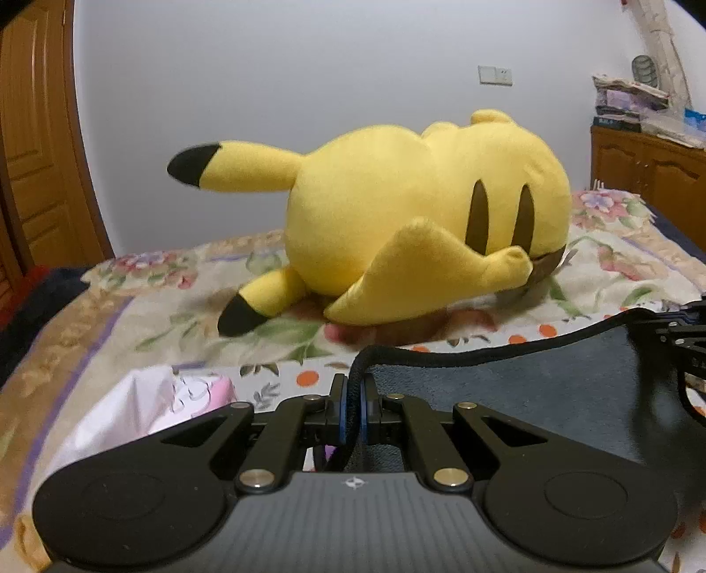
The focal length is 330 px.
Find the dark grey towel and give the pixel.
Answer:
(528, 388)

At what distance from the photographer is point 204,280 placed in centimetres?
54.3

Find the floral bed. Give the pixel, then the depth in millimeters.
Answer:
[132, 300], 473 millimeters

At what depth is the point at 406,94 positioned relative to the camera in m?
1.16

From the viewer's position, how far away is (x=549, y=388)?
19.3 cm

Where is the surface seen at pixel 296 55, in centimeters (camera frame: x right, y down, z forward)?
(-24.4, -101.9, 103.7)

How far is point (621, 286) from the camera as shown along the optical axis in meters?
0.37

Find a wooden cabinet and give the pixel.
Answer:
(648, 164)

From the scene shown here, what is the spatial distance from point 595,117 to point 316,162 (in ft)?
5.66

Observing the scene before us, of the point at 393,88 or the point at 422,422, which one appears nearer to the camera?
the point at 422,422

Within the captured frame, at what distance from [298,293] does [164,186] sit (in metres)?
1.27

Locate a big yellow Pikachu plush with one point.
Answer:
(397, 220)

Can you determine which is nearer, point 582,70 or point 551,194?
point 551,194

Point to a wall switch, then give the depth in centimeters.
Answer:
[501, 76], 110.8 centimeters

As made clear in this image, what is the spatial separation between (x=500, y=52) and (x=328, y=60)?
779 mm

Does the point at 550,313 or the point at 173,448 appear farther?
the point at 550,313

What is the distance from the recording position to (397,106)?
3.880ft

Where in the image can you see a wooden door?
(30, 146)

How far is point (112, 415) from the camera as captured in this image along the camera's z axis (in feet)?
0.42

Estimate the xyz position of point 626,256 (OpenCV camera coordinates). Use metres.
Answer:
(0.501, -0.090, 0.450)

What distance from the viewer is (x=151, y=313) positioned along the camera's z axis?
449 mm

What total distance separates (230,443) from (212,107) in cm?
147.0

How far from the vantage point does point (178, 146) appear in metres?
1.17
